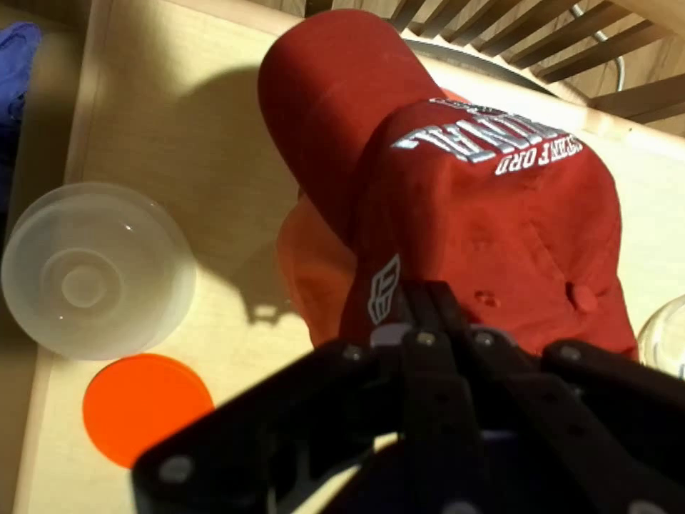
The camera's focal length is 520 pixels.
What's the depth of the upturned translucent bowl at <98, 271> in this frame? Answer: 51.8 cm.
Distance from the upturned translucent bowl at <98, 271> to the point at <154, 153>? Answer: 13.7 cm.
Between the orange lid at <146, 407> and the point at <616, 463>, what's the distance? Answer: 61.0 cm.
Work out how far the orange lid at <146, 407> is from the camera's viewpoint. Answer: 60.6 cm.
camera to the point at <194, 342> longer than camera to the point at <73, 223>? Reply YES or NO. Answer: YES.
